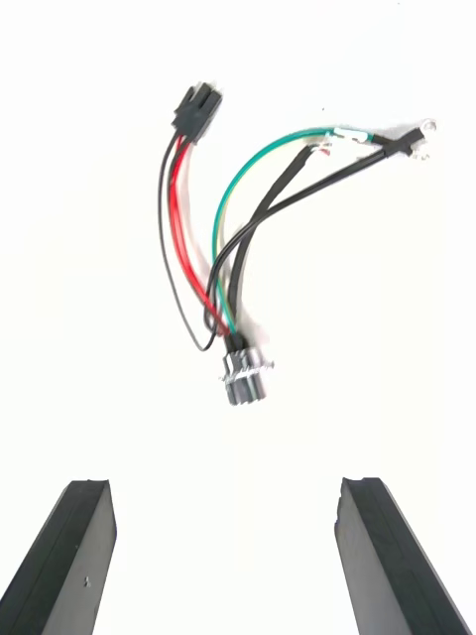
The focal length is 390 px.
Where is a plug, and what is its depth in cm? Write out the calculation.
Location: (195, 111)
Endpoints: (180, 135), (210, 88)
Apparent size = √((210 − 180)² + (135 − 88)²) = 56 px
True size ≈ 2.6 cm
Distance = focal length × true size / apparent size = 390 × 2.6 / 56 = 18.1 cm
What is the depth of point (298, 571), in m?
0.308
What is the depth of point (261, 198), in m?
0.201
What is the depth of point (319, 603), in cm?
31.9
